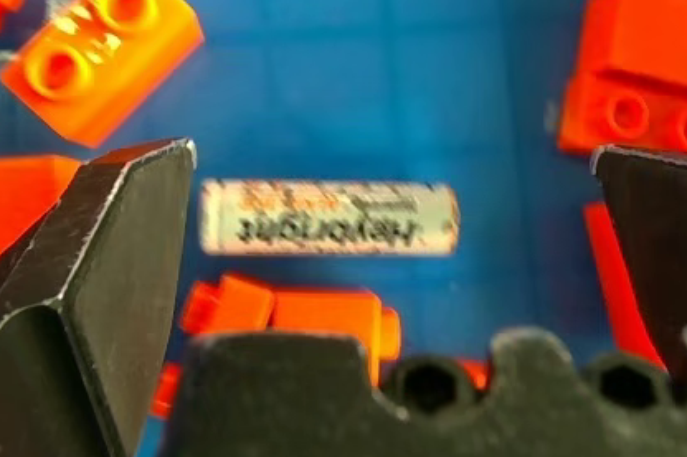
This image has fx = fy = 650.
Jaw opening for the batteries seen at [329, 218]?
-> 1.4 centimetres
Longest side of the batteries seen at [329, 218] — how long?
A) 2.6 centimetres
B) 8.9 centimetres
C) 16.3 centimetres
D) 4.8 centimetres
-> D
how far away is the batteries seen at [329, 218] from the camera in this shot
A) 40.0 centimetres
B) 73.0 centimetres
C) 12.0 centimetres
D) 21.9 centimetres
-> C
